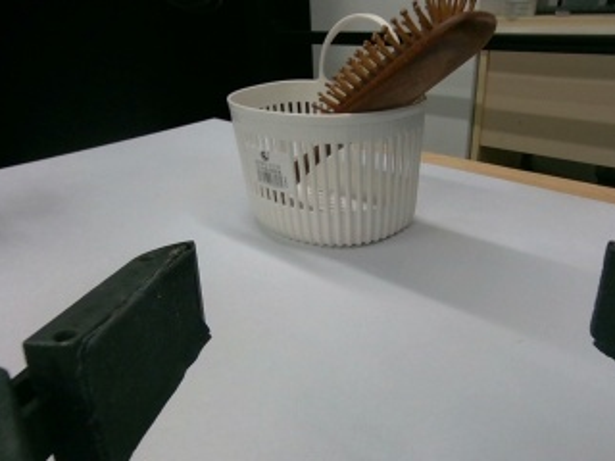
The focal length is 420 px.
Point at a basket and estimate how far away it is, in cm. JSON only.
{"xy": [329, 164], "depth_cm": 28.3}
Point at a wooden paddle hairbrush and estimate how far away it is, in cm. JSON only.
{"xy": [412, 54], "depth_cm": 22.7}
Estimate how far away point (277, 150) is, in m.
0.288
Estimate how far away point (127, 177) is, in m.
0.463
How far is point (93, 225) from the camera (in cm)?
35.9
